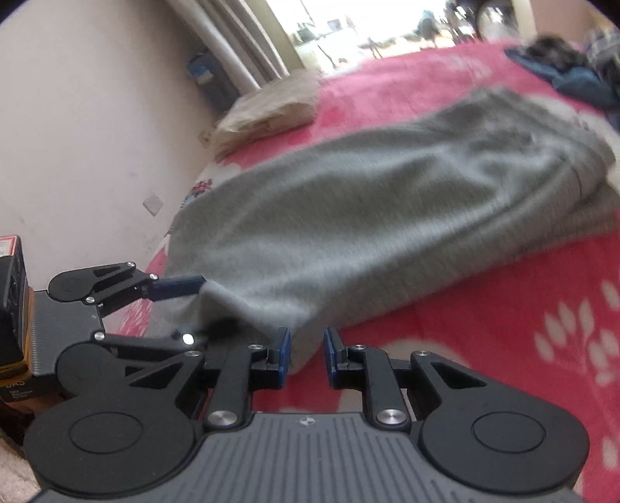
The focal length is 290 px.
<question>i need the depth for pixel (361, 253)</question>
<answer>I'd estimate 20.8cm.</answer>
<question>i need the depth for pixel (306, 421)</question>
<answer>I'd estimate 5.5cm.</answer>
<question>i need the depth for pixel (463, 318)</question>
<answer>I'd estimate 17.1cm.</answer>
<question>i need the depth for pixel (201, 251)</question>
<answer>I'd estimate 31.7cm.</answer>
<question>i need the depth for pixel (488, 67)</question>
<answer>I'd estimate 35.7cm.</answer>
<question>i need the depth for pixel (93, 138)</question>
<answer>I'd estimate 84.6cm.</answer>
